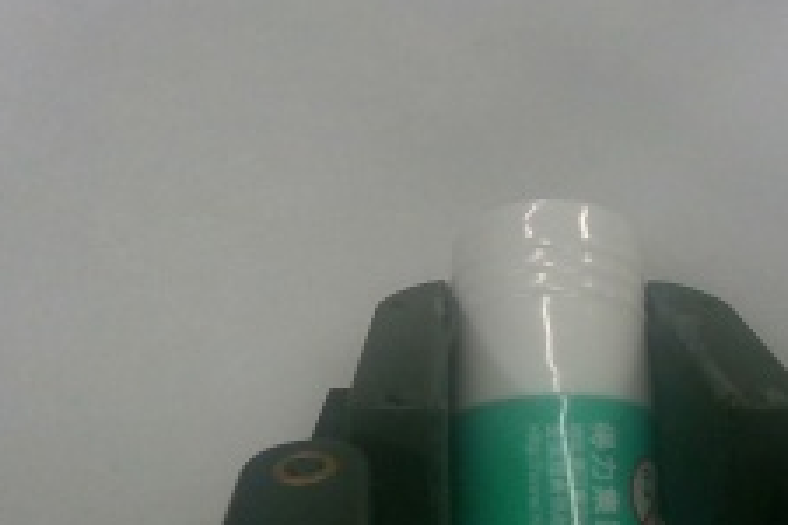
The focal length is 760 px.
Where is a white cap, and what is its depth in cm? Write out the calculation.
Pixel: (548, 278)
Edge pixels: (460, 305), (642, 301)
Apparent size = sqrt((642 - 460)^2 + (305 - 301)^2) = 182 px
Real size: about 2.4 cm
Distance from the camera = focal length * real size / apparent size = 760 * 2.4 / 182 = 10.0 cm
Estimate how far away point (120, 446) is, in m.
0.115
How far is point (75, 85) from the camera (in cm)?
14.2
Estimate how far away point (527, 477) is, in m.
0.086
